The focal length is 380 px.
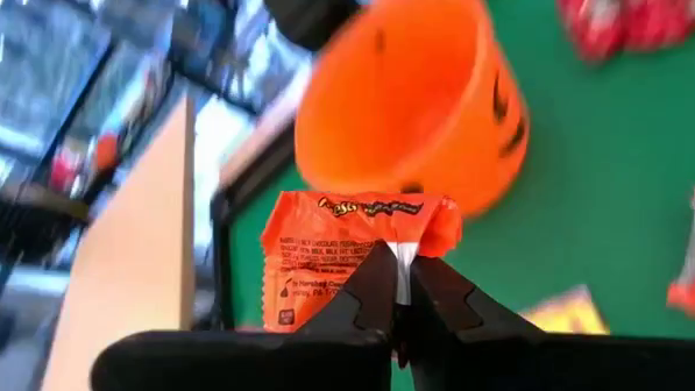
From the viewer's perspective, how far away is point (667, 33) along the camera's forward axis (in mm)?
264

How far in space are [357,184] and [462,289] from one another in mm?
188

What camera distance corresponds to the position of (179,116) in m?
0.987

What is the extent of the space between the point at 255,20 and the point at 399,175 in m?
3.010

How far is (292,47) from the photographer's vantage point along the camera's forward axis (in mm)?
427

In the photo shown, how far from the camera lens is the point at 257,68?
2.878m

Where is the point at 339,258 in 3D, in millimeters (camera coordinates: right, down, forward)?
(-2, 19, 114)

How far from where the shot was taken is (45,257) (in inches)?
82.11

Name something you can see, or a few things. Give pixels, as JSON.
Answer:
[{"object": "orange packet", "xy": [361, 248]}]

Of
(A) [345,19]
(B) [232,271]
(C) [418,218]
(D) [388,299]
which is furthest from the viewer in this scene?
(B) [232,271]

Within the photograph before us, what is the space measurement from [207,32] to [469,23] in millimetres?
2667

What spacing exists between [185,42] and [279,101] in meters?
1.808

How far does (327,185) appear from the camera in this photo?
281 millimetres

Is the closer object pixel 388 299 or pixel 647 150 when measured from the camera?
pixel 388 299

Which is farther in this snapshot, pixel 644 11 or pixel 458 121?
pixel 644 11

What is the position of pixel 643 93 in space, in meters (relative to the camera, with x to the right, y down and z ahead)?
(0.216, -0.074, 0.270)

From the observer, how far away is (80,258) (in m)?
1.201

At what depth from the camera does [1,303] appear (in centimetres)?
291.0
